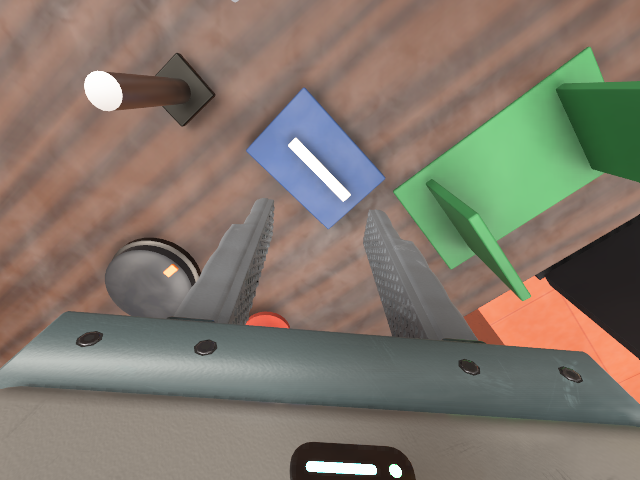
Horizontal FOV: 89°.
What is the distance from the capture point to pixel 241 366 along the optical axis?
66mm

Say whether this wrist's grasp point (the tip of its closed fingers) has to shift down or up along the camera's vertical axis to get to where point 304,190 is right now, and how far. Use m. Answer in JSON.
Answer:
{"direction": "up", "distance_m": 0.044}

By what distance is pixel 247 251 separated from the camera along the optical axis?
13.5 centimetres

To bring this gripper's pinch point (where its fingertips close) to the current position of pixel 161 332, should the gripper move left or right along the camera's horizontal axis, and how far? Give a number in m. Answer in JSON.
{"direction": "left", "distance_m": 0.035}

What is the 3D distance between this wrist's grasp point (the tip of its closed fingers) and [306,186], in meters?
0.17

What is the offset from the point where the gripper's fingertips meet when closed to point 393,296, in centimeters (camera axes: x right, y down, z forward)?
(3.1, 3.5, -7.2)

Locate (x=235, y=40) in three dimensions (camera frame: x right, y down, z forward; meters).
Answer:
(-0.085, -0.200, 0.326)

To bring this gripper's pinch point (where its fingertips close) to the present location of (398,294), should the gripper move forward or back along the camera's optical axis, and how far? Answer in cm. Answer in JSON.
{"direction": "back", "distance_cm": 7.8}

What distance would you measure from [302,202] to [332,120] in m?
0.10

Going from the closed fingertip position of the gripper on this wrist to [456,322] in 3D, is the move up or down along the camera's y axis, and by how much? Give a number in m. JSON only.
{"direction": "down", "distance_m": 0.038}

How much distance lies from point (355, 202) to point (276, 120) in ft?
0.41

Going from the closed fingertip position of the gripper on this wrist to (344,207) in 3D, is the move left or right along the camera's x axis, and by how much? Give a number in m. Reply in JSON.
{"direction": "right", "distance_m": 0.028}

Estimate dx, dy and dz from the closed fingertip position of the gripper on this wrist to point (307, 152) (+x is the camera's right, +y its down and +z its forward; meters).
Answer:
(-0.013, -0.079, 0.130)

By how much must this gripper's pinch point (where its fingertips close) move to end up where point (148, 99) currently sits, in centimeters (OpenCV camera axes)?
(-13.1, -9.6, 4.2)

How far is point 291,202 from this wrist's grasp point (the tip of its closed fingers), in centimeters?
19.6

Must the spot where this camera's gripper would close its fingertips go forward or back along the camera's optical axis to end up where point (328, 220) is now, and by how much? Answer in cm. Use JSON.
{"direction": "forward", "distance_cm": 17.7}

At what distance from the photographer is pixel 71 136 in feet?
1.19

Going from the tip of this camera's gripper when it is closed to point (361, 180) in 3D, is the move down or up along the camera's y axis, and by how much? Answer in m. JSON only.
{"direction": "up", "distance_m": 0.055}

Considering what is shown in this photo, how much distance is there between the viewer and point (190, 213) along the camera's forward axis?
0.40 meters

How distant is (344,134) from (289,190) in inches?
3.37
